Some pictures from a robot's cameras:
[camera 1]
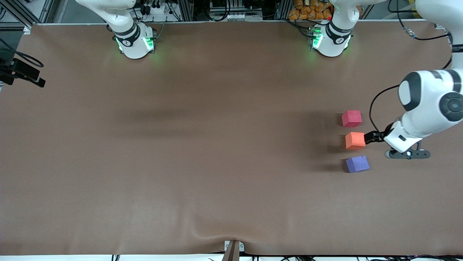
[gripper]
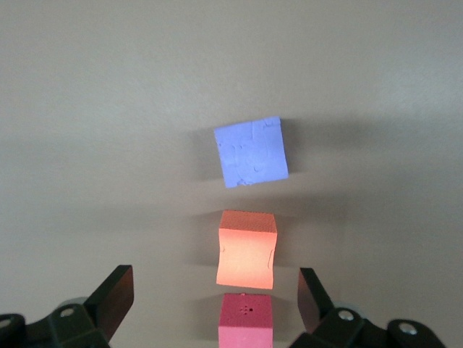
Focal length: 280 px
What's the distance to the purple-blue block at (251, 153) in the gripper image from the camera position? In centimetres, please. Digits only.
26.3
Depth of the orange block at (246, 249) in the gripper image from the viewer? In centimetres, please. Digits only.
28.6
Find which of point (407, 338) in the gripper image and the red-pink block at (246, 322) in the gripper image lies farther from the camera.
red-pink block at (246, 322) in the gripper image
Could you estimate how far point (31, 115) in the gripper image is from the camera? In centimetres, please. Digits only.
33.0
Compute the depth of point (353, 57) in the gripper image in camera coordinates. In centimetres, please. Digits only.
29.3
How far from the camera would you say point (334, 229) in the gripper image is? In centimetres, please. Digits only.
33.2
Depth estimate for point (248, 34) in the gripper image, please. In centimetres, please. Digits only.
29.6
